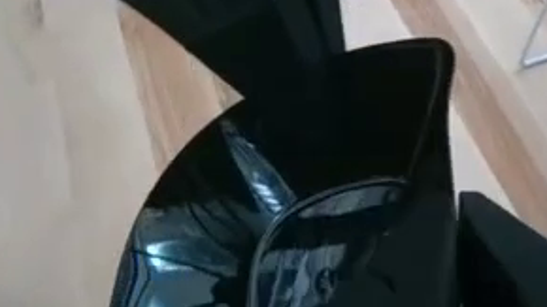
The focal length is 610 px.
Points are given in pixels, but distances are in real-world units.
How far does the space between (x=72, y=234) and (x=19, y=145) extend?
2.66 inches

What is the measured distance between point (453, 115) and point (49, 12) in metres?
0.260

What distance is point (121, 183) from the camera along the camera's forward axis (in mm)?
344

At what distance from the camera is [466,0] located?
1.329 feet

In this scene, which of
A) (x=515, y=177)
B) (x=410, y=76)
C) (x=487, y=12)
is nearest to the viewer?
(x=410, y=76)

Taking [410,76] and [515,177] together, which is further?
[515,177]

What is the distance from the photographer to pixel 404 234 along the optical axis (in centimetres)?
8.6

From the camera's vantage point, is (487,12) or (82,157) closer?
(82,157)

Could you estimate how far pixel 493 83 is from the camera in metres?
0.365

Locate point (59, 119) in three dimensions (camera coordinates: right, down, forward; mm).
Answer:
(-116, -20, 370)

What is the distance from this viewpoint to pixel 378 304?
66mm

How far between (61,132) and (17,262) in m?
0.077

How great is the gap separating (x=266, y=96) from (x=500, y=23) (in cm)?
31.3

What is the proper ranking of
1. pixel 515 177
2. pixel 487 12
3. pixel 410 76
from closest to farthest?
pixel 410 76, pixel 515 177, pixel 487 12

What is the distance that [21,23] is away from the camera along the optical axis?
1.345ft

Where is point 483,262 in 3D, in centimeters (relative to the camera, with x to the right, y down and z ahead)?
(2.9, 1.5, 8.1)

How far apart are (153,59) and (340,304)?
341 mm

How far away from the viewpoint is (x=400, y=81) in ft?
0.413

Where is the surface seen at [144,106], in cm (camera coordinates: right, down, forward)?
(-7.1, -2.8, 37.3)

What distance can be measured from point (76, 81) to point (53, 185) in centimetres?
7.0

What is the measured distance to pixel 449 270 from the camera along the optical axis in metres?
0.075

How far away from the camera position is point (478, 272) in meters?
0.085
